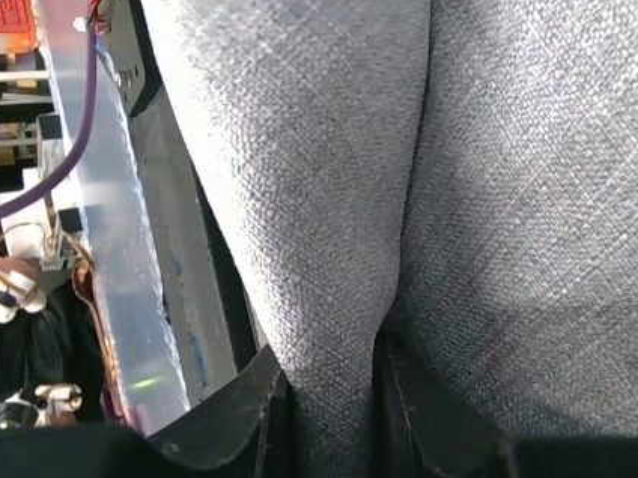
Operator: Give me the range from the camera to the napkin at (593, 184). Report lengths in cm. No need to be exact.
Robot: 9 cm
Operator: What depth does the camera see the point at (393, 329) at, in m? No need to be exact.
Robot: 0.15 m
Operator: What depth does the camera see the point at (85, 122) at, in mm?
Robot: 371 mm
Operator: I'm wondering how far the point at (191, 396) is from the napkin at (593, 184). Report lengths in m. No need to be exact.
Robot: 0.32 m
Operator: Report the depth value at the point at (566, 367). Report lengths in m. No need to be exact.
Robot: 0.10 m
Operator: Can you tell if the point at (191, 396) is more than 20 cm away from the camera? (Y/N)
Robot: Y
